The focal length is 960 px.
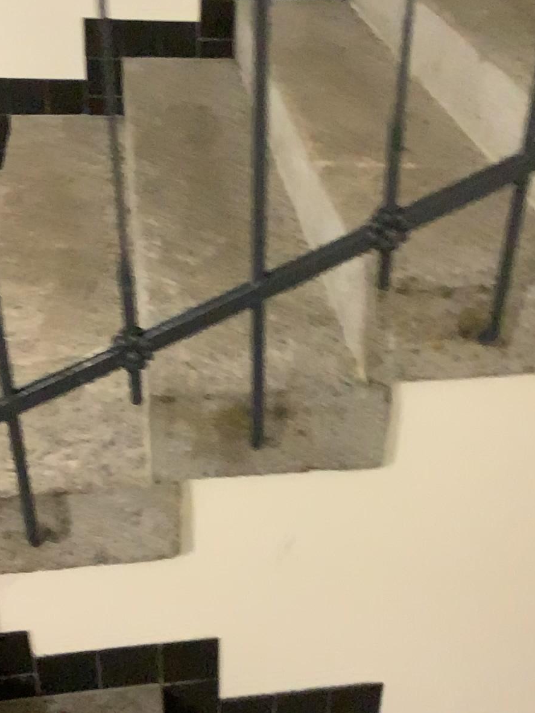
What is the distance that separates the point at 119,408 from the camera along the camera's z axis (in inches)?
58.0

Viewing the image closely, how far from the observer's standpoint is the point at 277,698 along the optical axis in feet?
5.58

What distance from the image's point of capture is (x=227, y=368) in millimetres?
1336

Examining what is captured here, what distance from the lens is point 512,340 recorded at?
1.30 m

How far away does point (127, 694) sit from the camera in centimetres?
162

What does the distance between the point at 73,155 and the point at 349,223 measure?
3.50 feet

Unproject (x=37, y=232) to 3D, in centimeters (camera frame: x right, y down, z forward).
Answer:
(-48, -26, 200)

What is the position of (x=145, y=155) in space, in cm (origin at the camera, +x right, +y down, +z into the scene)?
(-26, -42, 202)

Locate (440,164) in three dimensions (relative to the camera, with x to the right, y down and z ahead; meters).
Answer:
(0.29, -0.32, 1.59)

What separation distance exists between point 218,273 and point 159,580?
0.50 meters

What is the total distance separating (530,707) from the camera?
183 cm

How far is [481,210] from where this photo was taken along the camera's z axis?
4.21 feet

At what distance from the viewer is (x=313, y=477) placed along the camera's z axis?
1.42 meters

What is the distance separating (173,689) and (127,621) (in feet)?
0.60

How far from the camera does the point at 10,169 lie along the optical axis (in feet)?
7.48

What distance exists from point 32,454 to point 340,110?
35.0 inches

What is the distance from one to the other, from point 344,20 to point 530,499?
4.35ft
